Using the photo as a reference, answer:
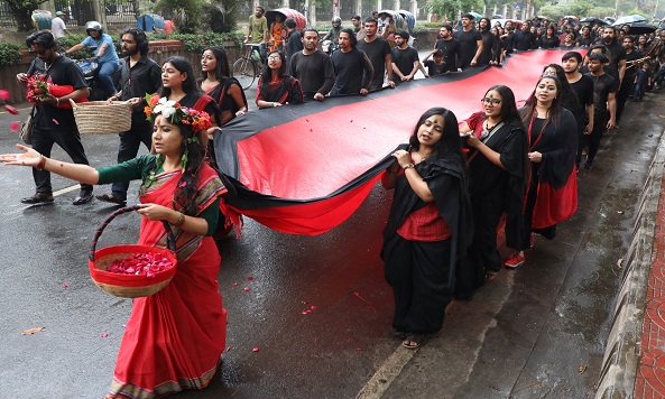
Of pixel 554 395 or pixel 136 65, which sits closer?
pixel 554 395

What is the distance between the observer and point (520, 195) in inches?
173

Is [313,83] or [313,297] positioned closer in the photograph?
[313,297]

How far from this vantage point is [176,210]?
2.82m

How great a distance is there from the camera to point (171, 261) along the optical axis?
2.70 meters

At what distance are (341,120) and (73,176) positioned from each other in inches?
131

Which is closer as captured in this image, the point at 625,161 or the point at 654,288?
the point at 654,288

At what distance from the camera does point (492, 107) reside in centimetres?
414

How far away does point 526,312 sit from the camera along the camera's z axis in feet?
13.9

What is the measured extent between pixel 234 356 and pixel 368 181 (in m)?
1.64

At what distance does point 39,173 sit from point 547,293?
522 cm

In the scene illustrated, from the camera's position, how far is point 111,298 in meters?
4.16

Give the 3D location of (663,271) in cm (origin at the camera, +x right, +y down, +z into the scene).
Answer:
(246, 54, 413)

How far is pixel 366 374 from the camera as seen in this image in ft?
11.2

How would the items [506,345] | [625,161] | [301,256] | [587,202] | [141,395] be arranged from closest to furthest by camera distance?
[141,395] < [506,345] < [301,256] < [587,202] < [625,161]

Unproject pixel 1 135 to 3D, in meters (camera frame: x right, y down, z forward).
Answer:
(-5.23, -1.02, 8.71)

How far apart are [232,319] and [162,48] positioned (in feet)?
37.7

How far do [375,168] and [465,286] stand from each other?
116cm

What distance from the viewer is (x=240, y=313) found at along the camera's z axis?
404cm

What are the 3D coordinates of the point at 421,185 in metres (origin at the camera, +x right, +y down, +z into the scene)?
(0.55, -0.09, 3.41)

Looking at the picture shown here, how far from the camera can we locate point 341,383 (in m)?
3.32

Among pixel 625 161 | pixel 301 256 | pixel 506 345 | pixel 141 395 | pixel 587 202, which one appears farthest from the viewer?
pixel 625 161

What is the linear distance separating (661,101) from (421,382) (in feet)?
44.2
